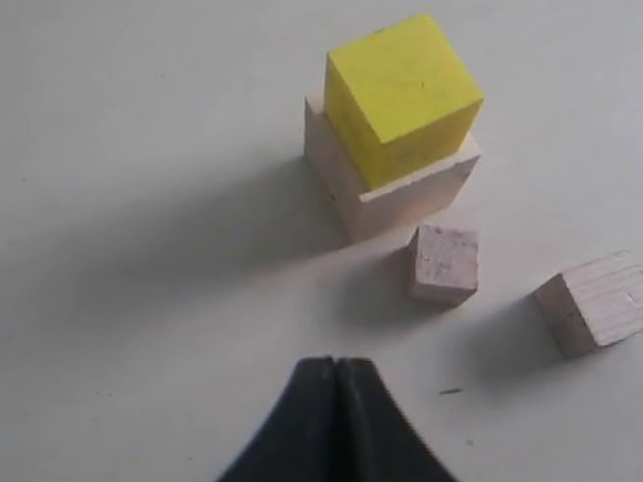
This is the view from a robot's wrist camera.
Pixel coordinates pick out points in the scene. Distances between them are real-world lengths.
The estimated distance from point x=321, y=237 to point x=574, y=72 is 23.4 cm.
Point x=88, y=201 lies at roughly 45.0 cm from the camera.
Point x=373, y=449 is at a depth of 8.5 cm.
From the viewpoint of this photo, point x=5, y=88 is 47.6 cm away.
